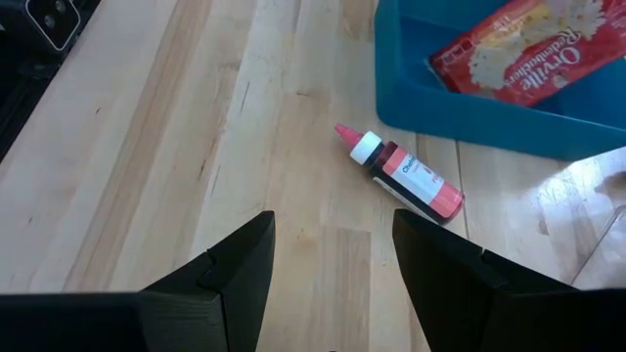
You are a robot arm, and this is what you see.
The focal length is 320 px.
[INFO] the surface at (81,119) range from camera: 24.4 cm
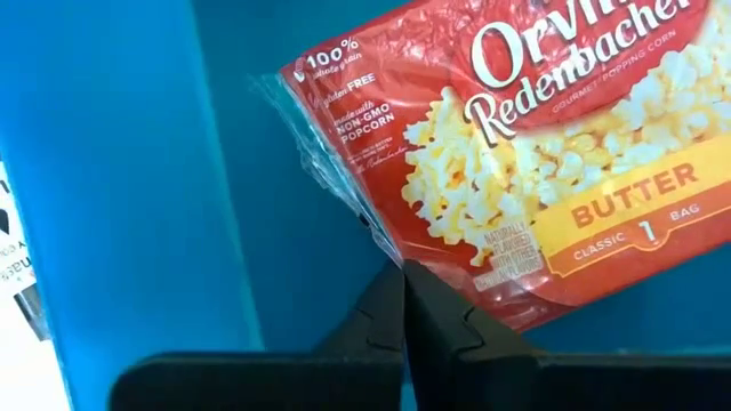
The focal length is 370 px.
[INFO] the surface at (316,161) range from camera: 11.4 cm
